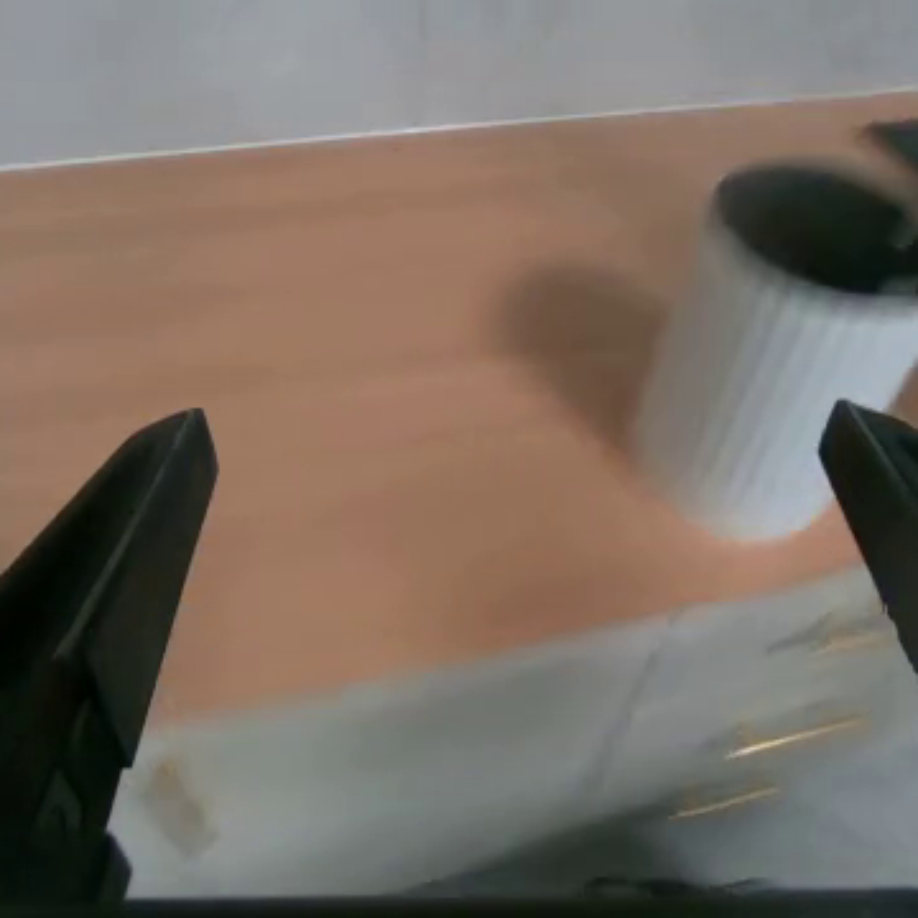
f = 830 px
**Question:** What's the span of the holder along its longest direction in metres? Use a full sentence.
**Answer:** In the real world, the longest dimension of the holder is about 0.227 m.

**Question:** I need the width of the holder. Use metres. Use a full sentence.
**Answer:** Side to side, the width of the holder is about 0.127 m.

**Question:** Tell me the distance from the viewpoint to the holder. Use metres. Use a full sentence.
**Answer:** From the viewpoint of this photo, the holder is 0.440 m away.

